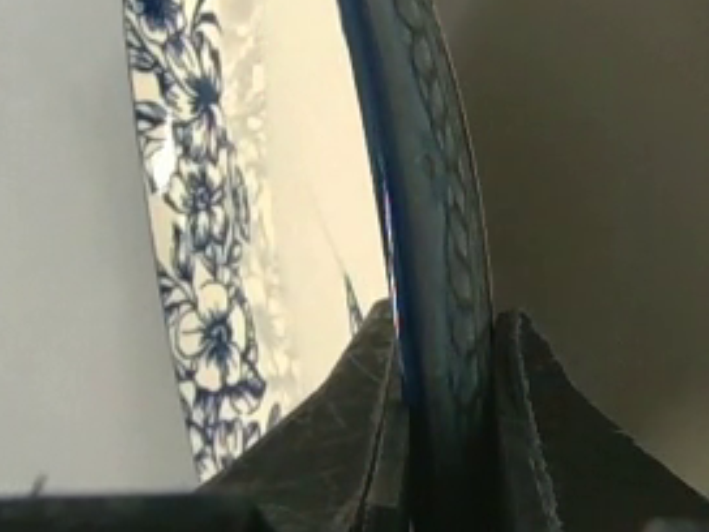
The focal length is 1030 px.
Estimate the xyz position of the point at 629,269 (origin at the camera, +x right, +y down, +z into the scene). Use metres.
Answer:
(0.053, 0.001, 0.193)

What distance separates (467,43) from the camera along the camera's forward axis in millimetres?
230

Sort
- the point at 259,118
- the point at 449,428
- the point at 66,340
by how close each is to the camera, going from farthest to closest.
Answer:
1. the point at 66,340
2. the point at 259,118
3. the point at 449,428

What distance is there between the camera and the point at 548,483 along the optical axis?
0.08m

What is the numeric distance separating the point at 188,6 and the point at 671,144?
0.13m

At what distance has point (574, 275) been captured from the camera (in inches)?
8.16

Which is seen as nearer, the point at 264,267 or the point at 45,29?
the point at 264,267

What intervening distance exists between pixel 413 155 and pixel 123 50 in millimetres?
235

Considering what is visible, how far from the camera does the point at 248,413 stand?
0.27 metres

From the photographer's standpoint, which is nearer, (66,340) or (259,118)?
(259,118)

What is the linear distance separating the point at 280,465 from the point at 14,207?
235 mm

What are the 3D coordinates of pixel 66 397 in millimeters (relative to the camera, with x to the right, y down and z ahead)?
(-81, 37, 306)

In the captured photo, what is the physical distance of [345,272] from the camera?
0.688 feet

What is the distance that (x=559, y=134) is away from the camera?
20.6cm

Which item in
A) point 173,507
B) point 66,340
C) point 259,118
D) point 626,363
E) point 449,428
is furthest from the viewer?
point 66,340

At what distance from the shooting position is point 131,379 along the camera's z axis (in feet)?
1.03

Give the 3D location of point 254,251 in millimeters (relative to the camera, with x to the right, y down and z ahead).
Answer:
(-24, -4, 250)

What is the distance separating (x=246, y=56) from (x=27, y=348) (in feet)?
0.39

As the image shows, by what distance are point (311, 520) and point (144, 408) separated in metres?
0.25

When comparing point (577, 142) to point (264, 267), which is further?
point (264, 267)

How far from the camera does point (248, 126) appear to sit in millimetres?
243

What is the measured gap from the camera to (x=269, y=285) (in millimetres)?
245

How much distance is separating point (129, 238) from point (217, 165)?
65 millimetres
